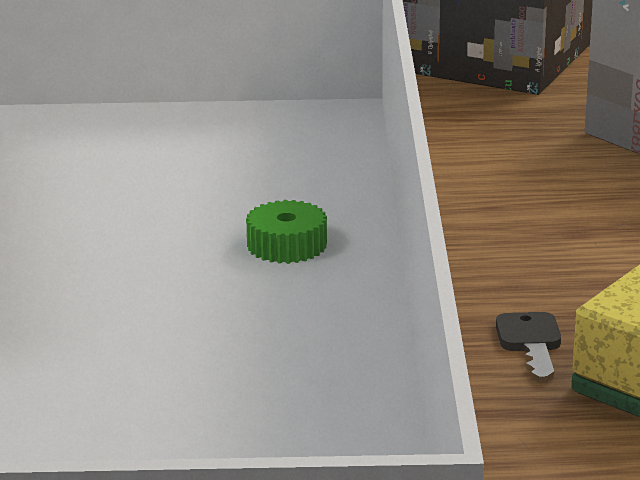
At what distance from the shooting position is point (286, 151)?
2.377 feet

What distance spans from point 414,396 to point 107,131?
0.251m

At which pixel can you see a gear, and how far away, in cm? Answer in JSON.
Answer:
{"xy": [286, 231], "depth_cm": 63.1}

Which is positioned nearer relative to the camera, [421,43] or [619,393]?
[619,393]

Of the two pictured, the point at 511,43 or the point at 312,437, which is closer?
the point at 312,437

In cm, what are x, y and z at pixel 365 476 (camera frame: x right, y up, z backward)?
(1.0, -5.4, -39.2)

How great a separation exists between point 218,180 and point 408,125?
0.137 meters

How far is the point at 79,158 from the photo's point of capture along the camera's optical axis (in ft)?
2.365

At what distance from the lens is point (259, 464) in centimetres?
39.1

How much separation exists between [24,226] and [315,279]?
122mm

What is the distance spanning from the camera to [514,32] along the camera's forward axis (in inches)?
30.57

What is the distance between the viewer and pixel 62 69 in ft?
2.517

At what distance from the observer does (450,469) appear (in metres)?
0.391

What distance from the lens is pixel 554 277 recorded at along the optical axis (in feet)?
2.059

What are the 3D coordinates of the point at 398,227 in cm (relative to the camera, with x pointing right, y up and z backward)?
(3.0, 0.5, -65.9)

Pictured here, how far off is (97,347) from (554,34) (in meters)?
0.305

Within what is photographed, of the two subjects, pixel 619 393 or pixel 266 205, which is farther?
pixel 266 205

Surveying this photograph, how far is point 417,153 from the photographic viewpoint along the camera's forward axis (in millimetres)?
545
